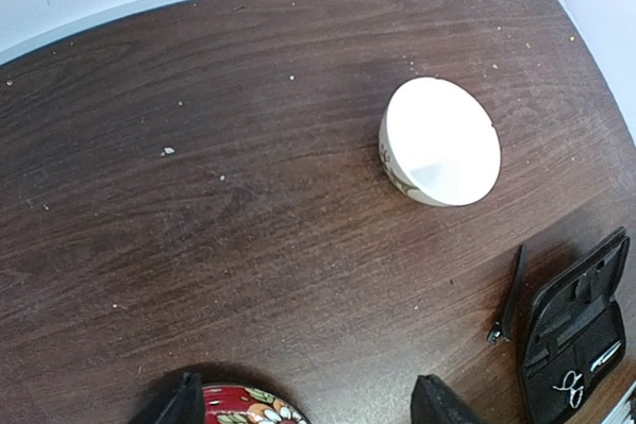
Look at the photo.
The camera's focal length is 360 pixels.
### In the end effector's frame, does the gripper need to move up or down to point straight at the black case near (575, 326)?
down

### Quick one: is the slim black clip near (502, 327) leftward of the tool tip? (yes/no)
no

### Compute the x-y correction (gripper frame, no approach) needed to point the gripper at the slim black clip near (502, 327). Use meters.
right 0.198m; down 0.151m

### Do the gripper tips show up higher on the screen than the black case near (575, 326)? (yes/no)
no

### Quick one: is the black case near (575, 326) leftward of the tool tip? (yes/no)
no

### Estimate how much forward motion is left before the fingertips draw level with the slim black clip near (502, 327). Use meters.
0.176m

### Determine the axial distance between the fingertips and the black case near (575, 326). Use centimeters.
19.0cm

